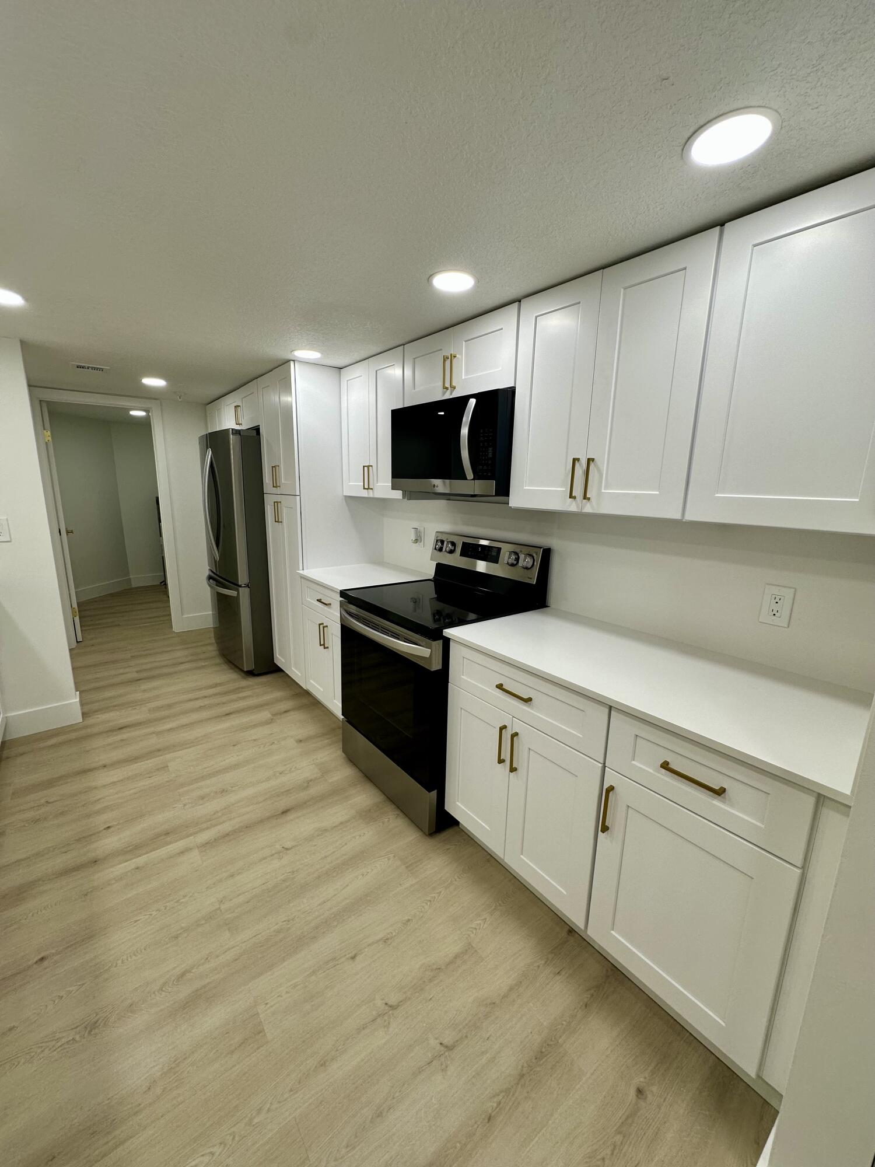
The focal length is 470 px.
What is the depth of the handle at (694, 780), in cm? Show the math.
Edge pixels: (659, 763), (725, 794)
True size ≈ 17.5 cm
Size in pixels = √((725 - 659)² + (794 - 763)²) = 73 px
Depth = focal length × true size / size in pixels = 470 × 17.5 / 73 = 112.7 cm
